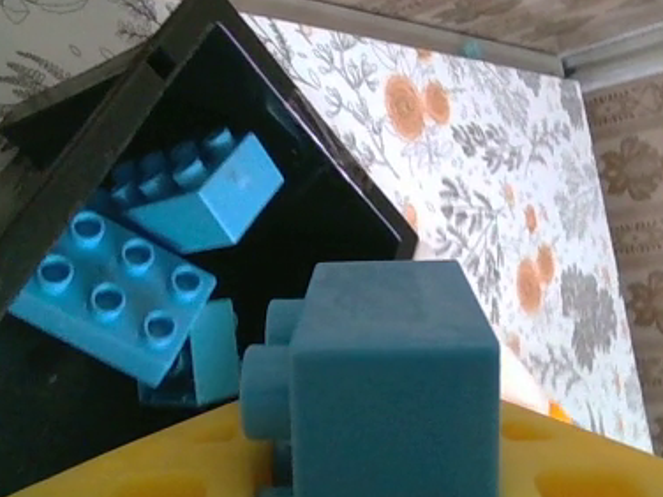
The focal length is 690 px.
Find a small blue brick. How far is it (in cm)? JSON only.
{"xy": [196, 196], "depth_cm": 19.2}
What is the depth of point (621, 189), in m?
0.726
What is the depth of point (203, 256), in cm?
24.3
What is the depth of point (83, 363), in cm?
22.2
